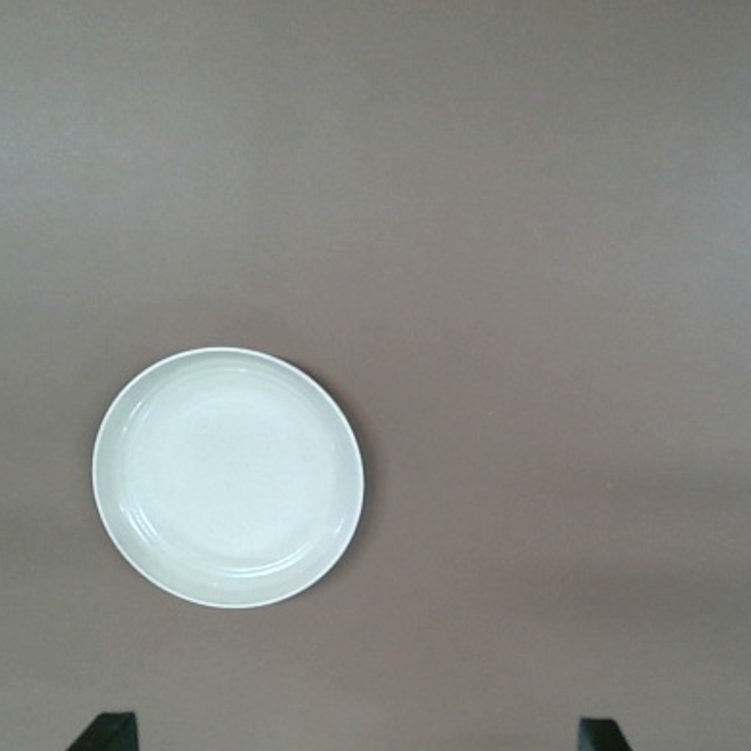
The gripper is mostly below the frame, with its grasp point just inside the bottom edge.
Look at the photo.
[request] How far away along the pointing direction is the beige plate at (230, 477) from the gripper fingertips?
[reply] 40.9cm.
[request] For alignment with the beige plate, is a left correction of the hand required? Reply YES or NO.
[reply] YES.
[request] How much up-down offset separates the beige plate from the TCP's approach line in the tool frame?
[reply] 0.1cm up.
